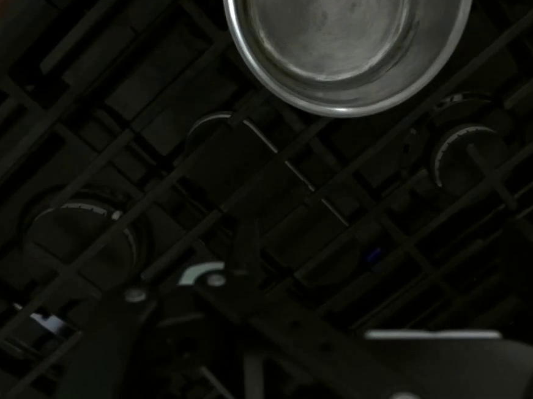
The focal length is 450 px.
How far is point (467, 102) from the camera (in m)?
0.448
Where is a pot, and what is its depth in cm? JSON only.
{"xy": [330, 20], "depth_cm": 35.2}
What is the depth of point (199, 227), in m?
0.433
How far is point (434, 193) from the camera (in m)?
0.474
